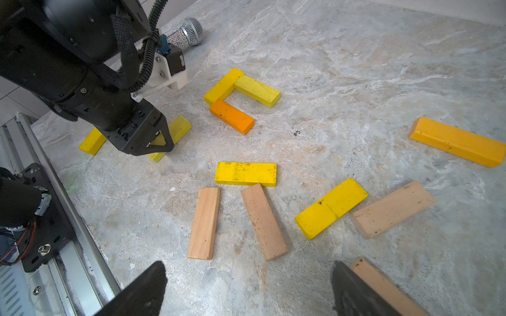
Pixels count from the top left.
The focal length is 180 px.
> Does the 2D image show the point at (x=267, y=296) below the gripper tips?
Yes.
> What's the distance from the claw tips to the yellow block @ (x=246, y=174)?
Roughly 0.172 meters.
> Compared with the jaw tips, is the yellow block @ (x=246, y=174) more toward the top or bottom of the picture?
Top.
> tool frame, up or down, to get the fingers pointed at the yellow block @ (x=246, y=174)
Down.
